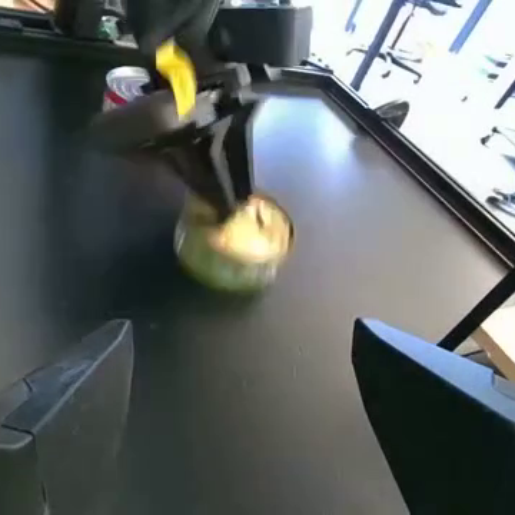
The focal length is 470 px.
### In gripper-forward terms, how far away is the red-sided tin @ (125, 86) from the tips?
0.369 m.

### To aim the TCP right at the red-sided tin @ (125, 86), is that up or down in the image?
Up.

### How far does the arm still need to advance before the fingertips are even with the gold tin @ (236, 245)?
0.197 m.

